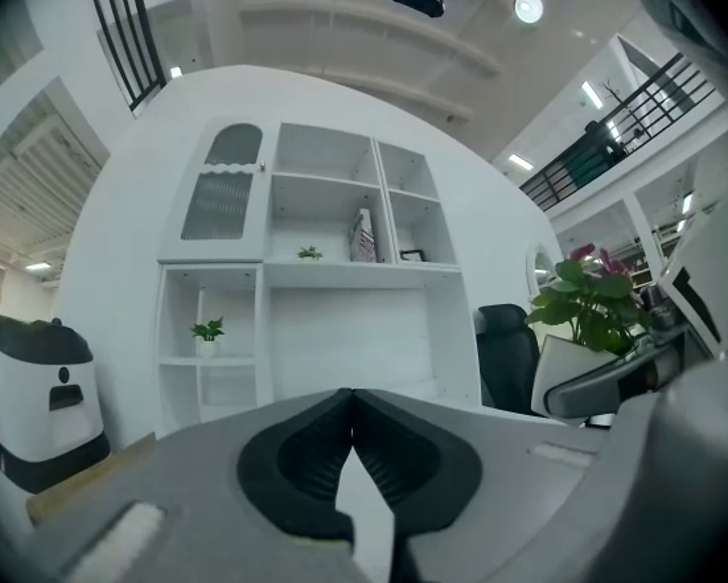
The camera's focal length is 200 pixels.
In this image, the depth of the point at x=303, y=127 is roughly 67 cm.
The straight-line distance between the point at x=444, y=352 and the point at x=303, y=127 is 112 cm.
From the lens, the point at x=172, y=254 is about 39 cm away.
The point at x=480, y=235 and the point at x=415, y=403 sit about 134 cm from each other.
The camera depth at the point at x=477, y=265 is 107 cm.
Depth-wise, of the point at x=348, y=317 and the point at x=415, y=403, the nearer is the point at x=415, y=403.
The point at x=444, y=352 has a depth from the camera of 81 cm.
The point at x=477, y=265 and the point at x=348, y=317 are 80 cm apart.
